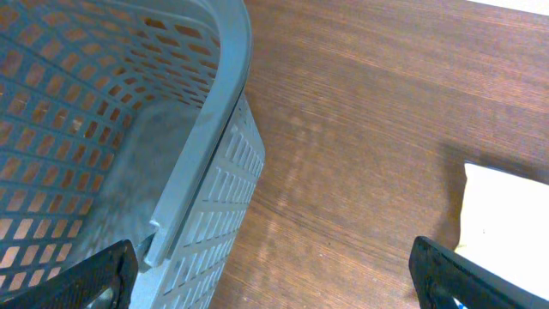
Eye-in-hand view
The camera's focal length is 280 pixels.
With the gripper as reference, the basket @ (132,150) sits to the left.
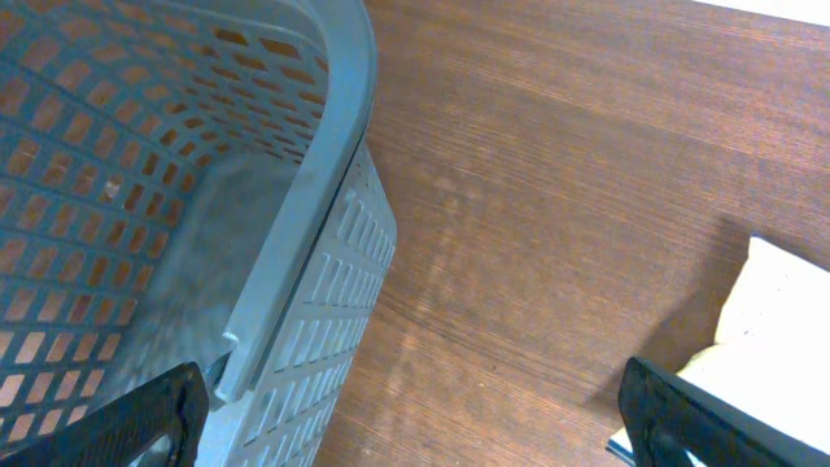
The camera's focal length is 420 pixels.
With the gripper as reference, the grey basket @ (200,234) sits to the left.
